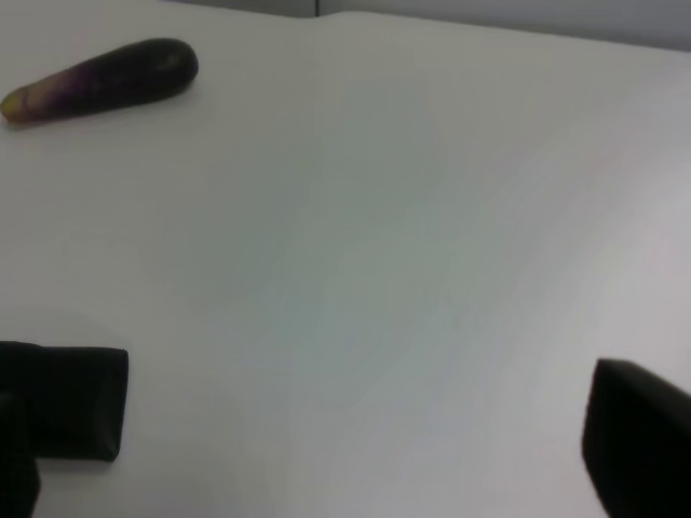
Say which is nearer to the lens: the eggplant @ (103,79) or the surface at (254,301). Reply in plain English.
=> That would be the surface at (254,301).
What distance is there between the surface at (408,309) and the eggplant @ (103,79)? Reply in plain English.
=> I get 28.9cm.
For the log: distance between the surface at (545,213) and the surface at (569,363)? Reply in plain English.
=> I'd say 11.8cm.
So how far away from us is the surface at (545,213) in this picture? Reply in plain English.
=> I'd say 47.2cm.
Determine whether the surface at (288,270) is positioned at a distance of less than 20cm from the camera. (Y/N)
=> N
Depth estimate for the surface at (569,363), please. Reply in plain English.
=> The camera is 40.5cm from the surface at (569,363).
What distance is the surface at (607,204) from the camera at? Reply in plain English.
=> Looks like 47.7cm.
